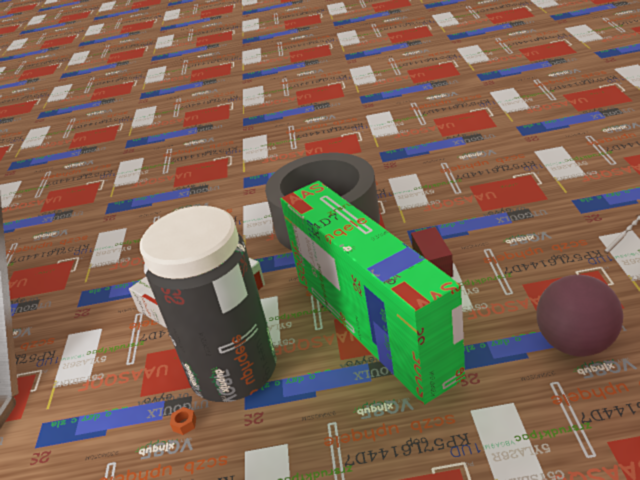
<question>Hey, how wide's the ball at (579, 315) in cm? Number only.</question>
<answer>5.5</answer>
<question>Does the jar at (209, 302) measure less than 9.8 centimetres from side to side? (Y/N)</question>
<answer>Y</answer>
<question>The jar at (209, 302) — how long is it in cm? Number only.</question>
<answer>14.3</answer>
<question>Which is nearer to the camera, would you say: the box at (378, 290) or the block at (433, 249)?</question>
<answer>box</answer>
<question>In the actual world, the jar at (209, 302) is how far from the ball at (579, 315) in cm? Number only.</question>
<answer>24.3</answer>
